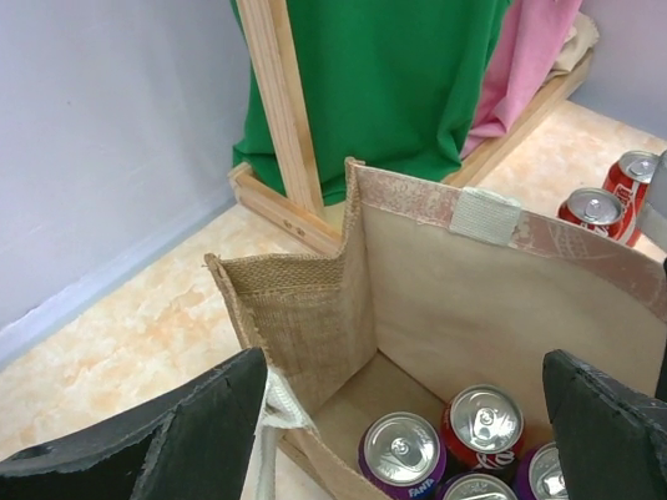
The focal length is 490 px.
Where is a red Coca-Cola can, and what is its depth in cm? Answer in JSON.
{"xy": [483, 429], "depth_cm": 35.4}
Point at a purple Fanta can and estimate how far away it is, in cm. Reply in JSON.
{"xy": [540, 489], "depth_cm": 32.9}
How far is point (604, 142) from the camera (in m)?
0.73
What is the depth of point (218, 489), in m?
0.11
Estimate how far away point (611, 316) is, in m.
0.29
